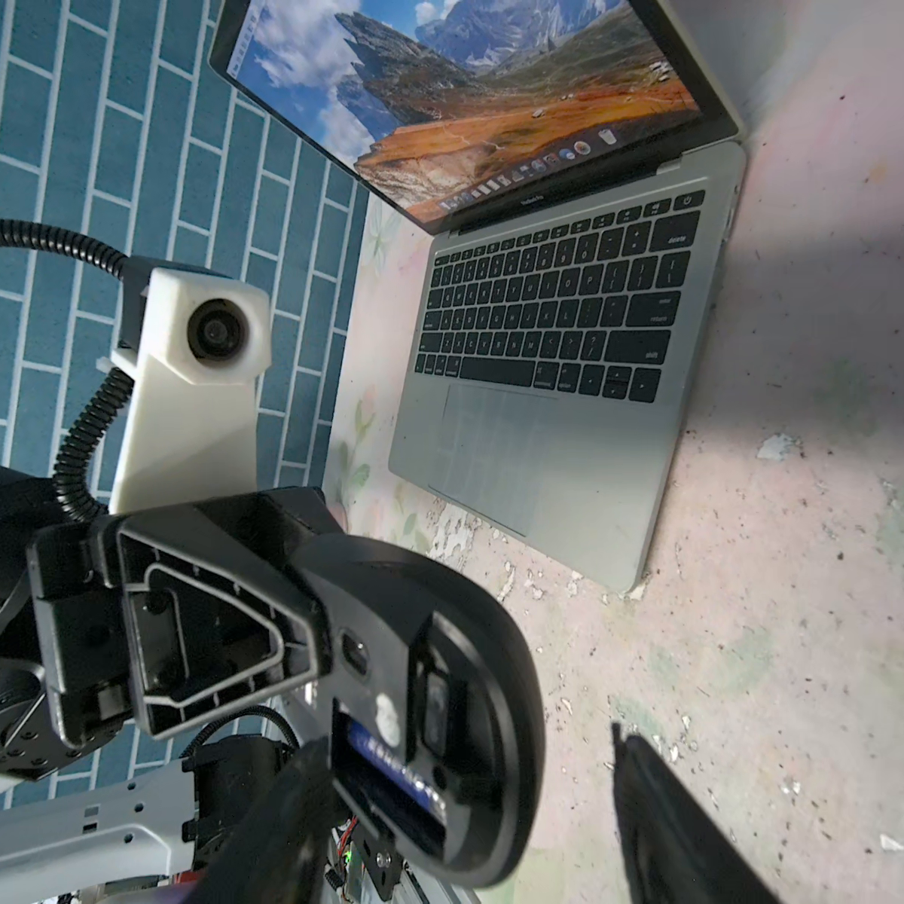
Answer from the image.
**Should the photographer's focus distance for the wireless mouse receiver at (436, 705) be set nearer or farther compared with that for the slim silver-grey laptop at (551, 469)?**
nearer

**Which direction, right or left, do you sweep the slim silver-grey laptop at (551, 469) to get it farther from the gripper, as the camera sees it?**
right

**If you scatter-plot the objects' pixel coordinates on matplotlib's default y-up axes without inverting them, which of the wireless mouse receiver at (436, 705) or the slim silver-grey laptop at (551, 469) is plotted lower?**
the slim silver-grey laptop

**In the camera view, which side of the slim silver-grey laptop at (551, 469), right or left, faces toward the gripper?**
left

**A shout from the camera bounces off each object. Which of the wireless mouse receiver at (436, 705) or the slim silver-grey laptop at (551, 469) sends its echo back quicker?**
the wireless mouse receiver

